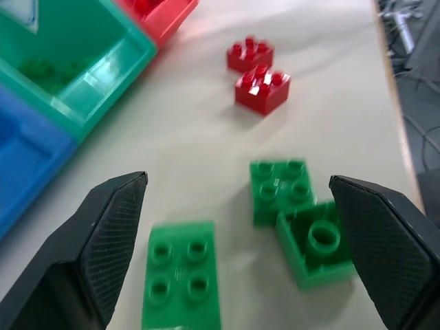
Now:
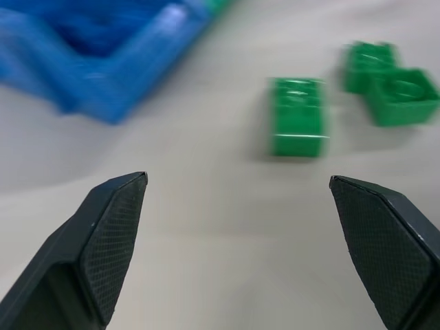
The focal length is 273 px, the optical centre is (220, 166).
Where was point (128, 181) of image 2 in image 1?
on the gripper
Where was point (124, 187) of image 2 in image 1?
on the gripper
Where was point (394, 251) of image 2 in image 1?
on the gripper
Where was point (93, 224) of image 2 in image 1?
on the gripper
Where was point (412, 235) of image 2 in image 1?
on the gripper
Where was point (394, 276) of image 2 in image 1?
on the gripper
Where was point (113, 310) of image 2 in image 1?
on the gripper
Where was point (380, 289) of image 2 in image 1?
on the gripper
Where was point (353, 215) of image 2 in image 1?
on the gripper
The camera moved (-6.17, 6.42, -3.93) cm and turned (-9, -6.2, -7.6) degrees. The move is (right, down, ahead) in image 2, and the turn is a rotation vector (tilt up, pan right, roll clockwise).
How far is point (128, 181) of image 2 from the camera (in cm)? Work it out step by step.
Same point in image 1: it moves with the camera, so can't triangulate
Depth ≈ 8.3 cm
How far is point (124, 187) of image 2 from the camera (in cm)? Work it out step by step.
Same point in image 1: it moves with the camera, so can't triangulate
Depth ≈ 8.0 cm
